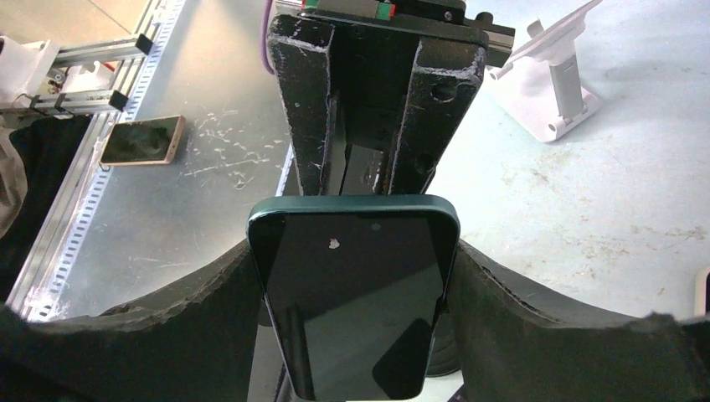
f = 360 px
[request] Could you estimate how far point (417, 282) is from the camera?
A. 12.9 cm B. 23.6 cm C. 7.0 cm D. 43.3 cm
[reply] A.
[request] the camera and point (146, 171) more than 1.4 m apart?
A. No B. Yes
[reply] A.
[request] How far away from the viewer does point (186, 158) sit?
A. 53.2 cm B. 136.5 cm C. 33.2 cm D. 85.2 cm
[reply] A.
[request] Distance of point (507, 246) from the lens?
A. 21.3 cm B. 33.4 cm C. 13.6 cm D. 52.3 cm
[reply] B.
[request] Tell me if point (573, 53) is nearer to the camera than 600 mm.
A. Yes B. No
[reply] A.
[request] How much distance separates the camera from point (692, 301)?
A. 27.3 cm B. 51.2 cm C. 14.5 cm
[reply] A.
